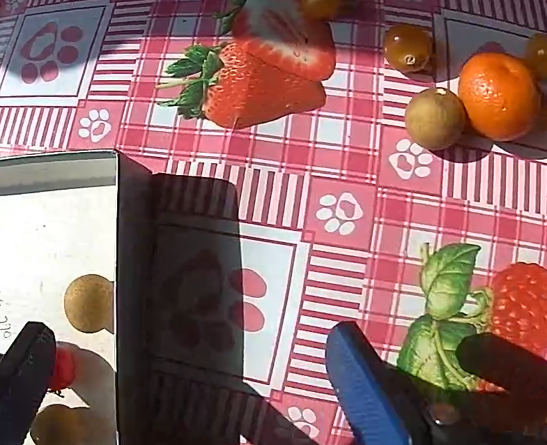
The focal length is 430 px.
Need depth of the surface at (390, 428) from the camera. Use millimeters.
Close to 80 millimeters.
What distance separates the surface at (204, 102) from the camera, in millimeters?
It's 200 millimeters away.
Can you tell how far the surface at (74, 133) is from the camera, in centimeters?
It's roughly 20.7 centimeters from the lens.
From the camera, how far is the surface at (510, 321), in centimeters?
It's 16.9 centimeters away.
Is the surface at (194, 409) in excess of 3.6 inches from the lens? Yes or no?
Yes.
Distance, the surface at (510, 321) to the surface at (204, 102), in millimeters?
Straight line: 176 millimeters.
